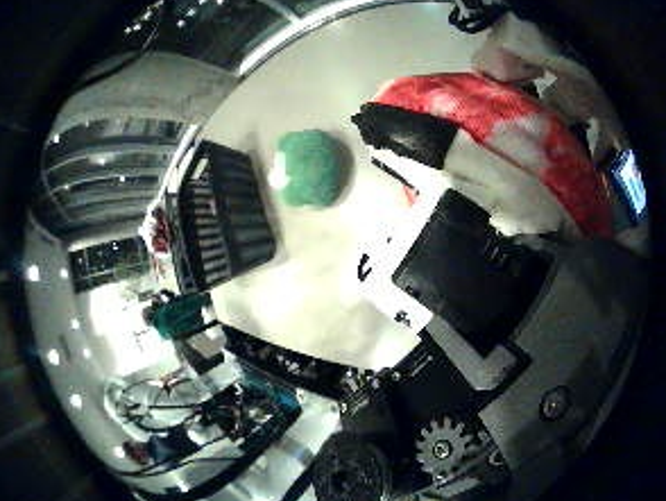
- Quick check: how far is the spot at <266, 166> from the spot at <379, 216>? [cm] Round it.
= 32
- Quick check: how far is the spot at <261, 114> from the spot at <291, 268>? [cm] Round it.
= 44
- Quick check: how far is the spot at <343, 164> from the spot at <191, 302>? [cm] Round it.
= 240
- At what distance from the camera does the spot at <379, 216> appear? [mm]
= 283
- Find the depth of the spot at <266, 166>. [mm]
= 397
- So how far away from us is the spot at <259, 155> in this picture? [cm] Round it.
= 40
